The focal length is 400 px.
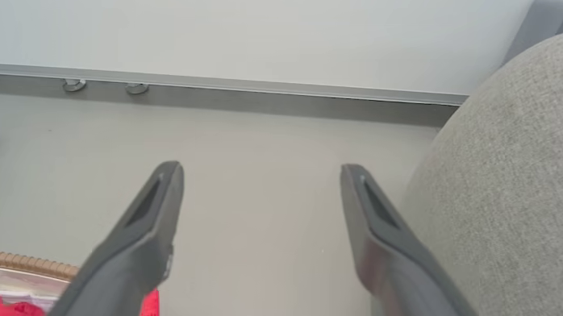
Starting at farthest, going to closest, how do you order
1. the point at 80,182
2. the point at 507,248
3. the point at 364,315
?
the point at 80,182 → the point at 364,315 → the point at 507,248

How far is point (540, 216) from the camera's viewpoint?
0.180 meters

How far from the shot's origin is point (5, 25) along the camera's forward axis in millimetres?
516

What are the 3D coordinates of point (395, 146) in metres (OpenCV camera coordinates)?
(0.165, -0.017, 0.592)

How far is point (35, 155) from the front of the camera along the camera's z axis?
55.5 centimetres

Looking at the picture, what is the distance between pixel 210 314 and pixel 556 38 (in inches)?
15.04

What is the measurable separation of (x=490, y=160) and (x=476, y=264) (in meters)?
0.055

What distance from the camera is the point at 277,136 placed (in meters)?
0.598

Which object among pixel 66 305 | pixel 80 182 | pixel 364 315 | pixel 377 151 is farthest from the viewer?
pixel 377 151

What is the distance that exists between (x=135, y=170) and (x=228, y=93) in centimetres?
20.7

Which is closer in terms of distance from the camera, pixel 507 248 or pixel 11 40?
pixel 507 248

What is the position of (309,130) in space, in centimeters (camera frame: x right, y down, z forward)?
(4.2, -4.2, 61.0)

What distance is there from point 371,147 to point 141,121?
13.99 inches

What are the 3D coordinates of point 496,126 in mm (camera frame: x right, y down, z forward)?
(117, -18, 226)

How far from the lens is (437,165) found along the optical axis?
278 mm

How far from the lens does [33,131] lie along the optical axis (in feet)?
1.923

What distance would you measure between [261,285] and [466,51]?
38.2 centimetres

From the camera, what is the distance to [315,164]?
0.564 meters

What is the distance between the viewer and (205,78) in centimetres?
56.9

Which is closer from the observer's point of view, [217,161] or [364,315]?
[364,315]

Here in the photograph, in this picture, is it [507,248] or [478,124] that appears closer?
[507,248]

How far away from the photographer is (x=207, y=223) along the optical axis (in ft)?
1.621

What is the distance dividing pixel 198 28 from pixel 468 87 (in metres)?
0.372
